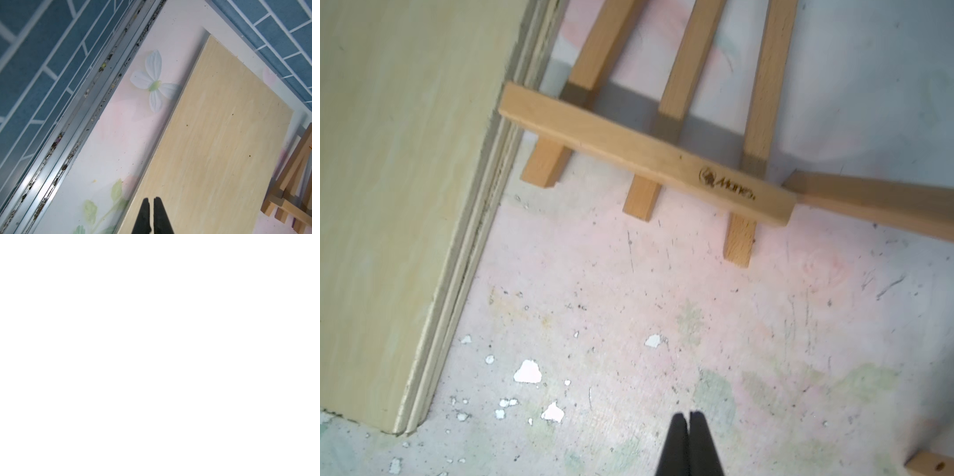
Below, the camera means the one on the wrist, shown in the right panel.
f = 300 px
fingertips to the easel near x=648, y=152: 6 inches.
